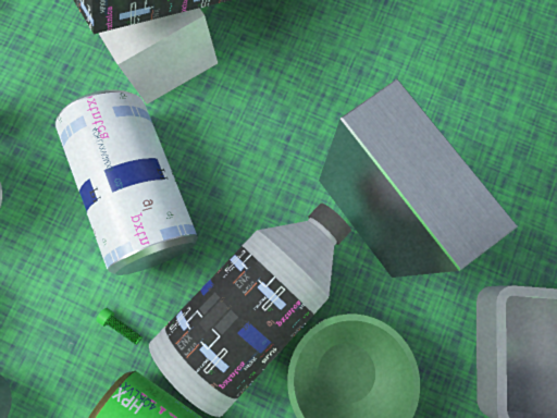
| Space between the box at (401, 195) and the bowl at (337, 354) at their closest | 3.5 cm |
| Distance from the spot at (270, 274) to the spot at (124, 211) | 10.5 cm |
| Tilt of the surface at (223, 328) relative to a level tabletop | 6° |
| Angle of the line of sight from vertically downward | 10° |
